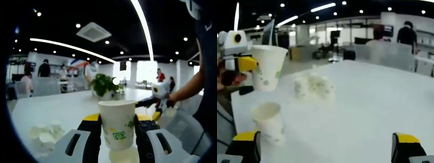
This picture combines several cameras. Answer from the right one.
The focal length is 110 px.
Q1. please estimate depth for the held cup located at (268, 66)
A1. Approximately 173 mm.

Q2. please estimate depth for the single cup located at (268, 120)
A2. Approximately 187 mm.

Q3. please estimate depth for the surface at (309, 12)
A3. Approximately 4790 mm.

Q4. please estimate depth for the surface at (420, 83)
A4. Approximately 572 mm.

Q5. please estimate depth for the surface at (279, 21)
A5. Approximately 4914 mm.

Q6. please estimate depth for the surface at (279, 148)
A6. Approximately 213 mm.

